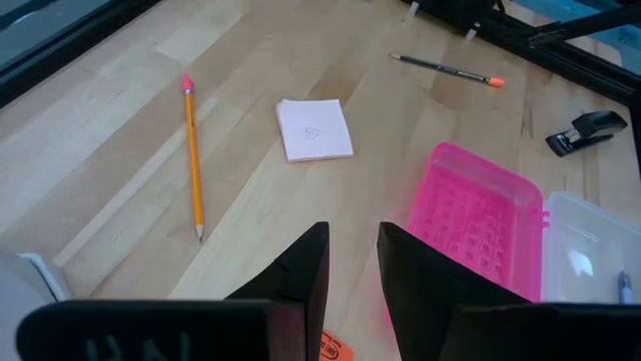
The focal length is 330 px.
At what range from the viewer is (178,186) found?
1.020 ft

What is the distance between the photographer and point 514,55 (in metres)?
0.56

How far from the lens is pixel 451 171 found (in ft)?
1.26

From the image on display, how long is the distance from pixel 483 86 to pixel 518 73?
9.6 cm

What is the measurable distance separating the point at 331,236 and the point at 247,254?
8.1 centimetres

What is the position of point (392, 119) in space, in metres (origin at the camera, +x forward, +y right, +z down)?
(0.418, 0.088, -0.082)

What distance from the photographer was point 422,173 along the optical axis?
1.260 feet

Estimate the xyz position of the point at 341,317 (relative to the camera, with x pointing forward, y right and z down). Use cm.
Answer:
(28.3, 1.5, 11.7)

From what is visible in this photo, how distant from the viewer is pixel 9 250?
254 mm

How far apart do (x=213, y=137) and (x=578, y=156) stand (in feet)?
1.64

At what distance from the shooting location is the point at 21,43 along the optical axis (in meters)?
0.33

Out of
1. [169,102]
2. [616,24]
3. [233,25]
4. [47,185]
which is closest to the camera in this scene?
[47,185]

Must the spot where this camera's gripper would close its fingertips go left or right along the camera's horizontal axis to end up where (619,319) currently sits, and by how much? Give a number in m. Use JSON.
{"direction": "right", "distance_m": 0.021}

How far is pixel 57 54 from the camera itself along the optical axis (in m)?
0.34

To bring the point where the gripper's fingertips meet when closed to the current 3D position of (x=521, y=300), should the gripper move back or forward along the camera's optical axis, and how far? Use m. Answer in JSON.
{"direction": "back", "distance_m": 0.052}

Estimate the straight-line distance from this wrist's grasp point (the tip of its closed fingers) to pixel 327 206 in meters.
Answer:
0.23

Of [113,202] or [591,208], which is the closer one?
[113,202]

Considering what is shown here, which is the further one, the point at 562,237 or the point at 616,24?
the point at 616,24

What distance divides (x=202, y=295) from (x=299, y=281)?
23.4 cm

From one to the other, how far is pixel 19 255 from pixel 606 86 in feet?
2.69

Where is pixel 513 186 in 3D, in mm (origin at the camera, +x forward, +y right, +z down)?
(376, 221, 3)

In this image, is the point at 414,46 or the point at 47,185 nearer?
the point at 47,185

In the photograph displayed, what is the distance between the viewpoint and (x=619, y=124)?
1.407 ft

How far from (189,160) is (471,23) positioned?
50.2 centimetres

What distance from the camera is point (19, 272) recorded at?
0.20 metres

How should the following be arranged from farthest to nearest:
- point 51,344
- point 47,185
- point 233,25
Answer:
point 233,25 > point 47,185 > point 51,344

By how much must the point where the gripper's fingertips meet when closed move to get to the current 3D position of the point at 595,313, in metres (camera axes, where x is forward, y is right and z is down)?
(-0.075, 0.019, -0.005)
